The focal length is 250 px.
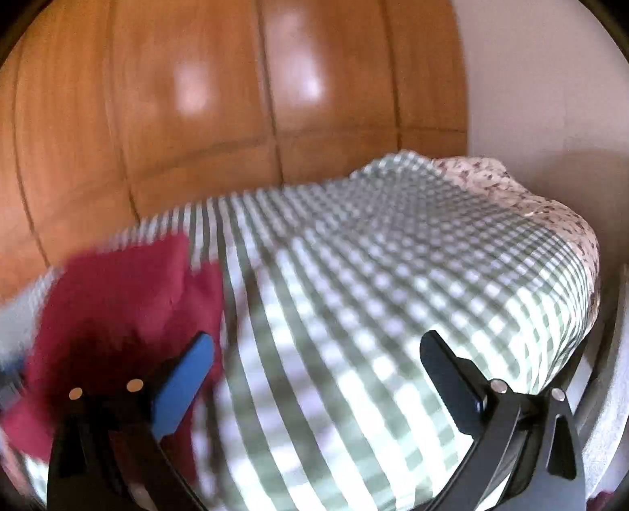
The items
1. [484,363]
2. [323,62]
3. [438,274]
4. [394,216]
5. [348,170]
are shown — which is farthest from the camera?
[348,170]

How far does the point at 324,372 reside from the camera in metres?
0.160

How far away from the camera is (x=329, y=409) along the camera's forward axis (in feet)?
0.444

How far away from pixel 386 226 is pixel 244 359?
0.292 m

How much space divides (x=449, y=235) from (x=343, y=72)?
1.703 feet

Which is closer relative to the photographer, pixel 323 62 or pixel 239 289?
pixel 239 289

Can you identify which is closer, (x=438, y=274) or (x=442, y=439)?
(x=442, y=439)

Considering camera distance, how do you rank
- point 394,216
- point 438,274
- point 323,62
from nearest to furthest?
point 438,274
point 394,216
point 323,62

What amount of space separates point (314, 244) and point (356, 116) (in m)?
0.477

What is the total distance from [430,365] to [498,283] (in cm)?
19.6

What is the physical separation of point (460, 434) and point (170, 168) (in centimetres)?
67.2

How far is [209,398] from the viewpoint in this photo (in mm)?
146

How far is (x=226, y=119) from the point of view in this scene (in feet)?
1.633

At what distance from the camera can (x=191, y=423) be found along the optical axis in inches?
5.06

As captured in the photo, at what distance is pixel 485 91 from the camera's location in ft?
1.980

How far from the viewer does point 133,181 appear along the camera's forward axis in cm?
46.8

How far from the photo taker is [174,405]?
0.211ft

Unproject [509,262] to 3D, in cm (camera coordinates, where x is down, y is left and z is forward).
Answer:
(0.6, -24.6, 24.4)

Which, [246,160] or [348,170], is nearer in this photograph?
[246,160]

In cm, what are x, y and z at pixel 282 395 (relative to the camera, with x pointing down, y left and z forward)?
(9.3, 2.2, 14.6)

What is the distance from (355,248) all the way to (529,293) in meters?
0.223

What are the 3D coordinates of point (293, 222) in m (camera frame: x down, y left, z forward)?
(-0.057, 0.037, 0.422)

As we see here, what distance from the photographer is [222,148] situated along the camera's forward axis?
52.8 centimetres
